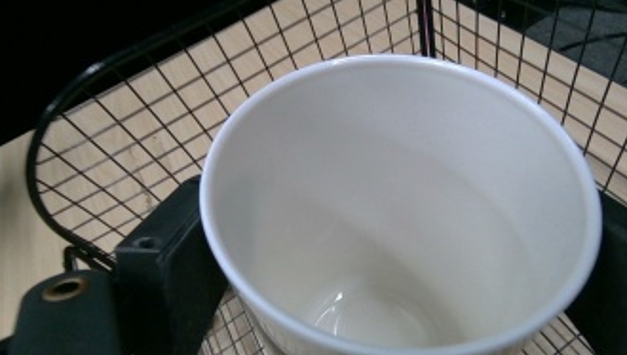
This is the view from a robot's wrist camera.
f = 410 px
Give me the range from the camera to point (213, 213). Depth: 0.070 m.
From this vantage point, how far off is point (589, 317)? That's 0.074 m.
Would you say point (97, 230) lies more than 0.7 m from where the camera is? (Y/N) N
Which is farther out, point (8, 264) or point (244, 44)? That would be point (244, 44).
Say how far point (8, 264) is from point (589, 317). It's about 0.395 m.
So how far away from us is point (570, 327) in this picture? Somewhere near 0.208 m.
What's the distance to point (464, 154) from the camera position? Point (464, 154) sits about 0.096 m away.
